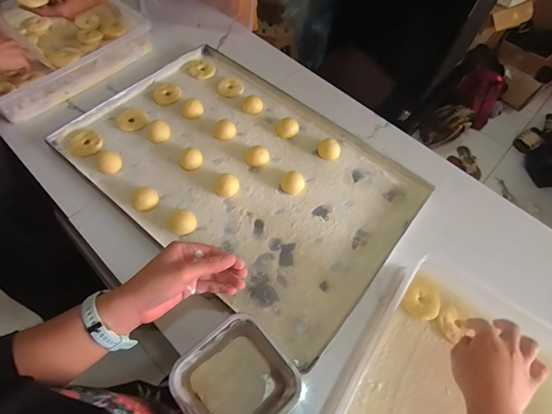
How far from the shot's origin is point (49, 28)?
0.744 meters

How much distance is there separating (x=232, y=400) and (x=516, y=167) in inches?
74.35

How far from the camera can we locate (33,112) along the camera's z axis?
2.066 ft

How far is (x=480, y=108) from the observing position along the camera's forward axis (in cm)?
168.7

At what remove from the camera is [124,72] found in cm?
71.7

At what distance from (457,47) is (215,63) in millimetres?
1001

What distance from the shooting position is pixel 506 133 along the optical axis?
1777 millimetres

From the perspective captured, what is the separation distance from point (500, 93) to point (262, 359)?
183.2 cm

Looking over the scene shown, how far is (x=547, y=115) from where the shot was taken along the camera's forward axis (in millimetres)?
1858

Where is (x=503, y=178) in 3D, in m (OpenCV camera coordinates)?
(1.168, -0.146, 1.663)

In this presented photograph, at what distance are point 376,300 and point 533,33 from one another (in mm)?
2163

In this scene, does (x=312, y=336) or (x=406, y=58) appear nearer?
(x=312, y=336)

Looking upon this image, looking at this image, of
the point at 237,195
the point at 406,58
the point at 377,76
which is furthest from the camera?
the point at 406,58

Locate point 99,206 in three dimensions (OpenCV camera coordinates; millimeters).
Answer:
(-301, -1, 553)

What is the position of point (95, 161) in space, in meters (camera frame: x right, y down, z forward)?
(-0.326, -0.082, 0.585)

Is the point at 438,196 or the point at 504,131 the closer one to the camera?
the point at 438,196

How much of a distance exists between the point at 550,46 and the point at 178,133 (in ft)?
7.194

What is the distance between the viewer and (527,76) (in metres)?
1.705

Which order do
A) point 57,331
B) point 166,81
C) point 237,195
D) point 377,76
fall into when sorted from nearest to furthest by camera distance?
point 57,331, point 237,195, point 166,81, point 377,76

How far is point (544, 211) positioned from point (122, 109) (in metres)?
1.902

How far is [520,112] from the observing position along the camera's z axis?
1.867 m

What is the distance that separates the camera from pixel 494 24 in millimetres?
1489

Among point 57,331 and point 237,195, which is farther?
point 237,195
